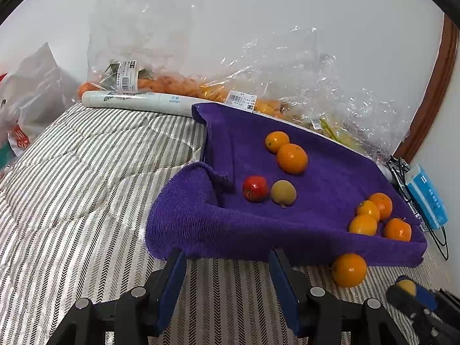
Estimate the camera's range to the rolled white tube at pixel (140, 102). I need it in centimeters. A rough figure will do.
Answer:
27 cm.
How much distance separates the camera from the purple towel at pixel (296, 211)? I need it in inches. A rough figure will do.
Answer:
8 in.
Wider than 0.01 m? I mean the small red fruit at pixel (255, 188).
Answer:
Yes.
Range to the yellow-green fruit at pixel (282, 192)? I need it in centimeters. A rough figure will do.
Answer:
19 cm.
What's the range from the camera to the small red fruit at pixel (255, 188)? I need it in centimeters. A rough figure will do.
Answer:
18 cm.
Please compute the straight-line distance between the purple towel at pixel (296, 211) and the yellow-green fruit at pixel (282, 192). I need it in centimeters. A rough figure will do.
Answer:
3 cm.
